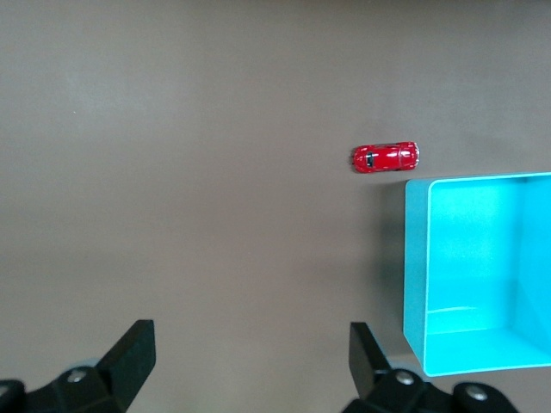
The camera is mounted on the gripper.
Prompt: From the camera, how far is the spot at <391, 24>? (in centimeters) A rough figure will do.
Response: approximately 53 centimeters

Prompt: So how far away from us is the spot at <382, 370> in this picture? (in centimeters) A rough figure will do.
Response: approximately 11 centimeters

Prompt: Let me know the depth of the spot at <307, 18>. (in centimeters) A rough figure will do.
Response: approximately 52 centimeters

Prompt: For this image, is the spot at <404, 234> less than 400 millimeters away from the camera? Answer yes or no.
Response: no

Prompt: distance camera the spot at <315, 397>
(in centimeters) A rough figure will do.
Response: approximately 65 centimeters

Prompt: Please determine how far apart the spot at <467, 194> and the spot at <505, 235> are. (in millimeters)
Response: approximately 112 millimeters

